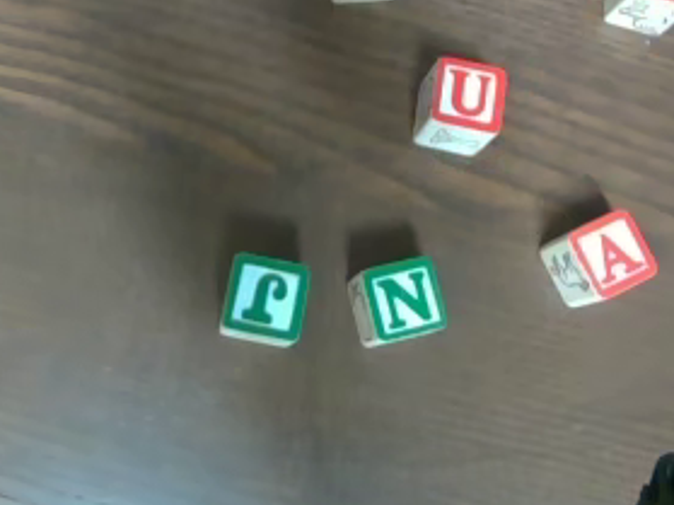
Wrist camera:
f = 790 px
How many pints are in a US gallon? 8 pints.
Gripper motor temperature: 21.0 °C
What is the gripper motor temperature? The gripper motor temperature is 21.0 °C.
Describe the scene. Several toy letter blocks are scattered on a dark brown wood-grain surface. Two have green-framed letters and two have red-framed letters on top, while others are partly cut off at the top edge. A small dark object peeks in at the lower right corner.
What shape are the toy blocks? They are cubes.
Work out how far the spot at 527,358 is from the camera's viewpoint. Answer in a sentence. That's 349 mm.
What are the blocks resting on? A brown wooden surface.
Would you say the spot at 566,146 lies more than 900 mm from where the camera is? nope
